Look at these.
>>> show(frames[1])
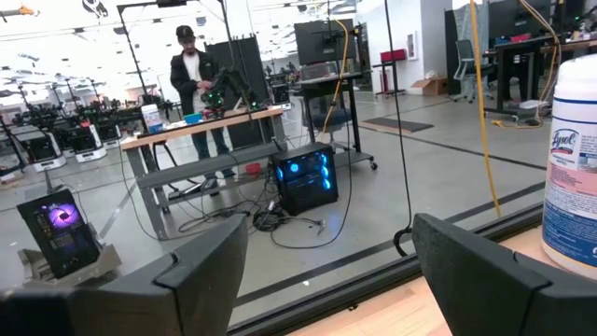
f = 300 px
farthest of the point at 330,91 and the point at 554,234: The point at 330,91.
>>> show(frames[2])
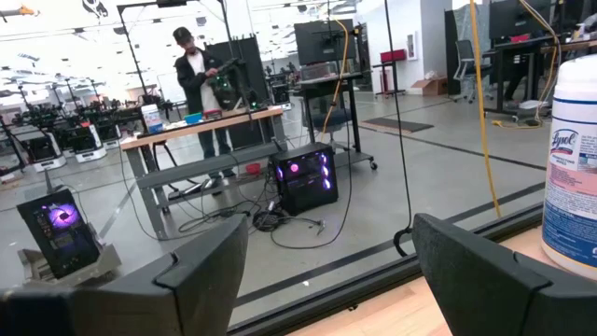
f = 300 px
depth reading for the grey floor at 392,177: 7.8 feet.
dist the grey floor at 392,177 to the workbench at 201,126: 4.9 feet.
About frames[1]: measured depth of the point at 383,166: 8.8 feet.
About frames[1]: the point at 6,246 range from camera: 7.8 feet.
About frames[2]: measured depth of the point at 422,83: 15.2 feet.
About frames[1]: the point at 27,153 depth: 12.6 feet.
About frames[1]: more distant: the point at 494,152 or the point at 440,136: The point at 440,136.
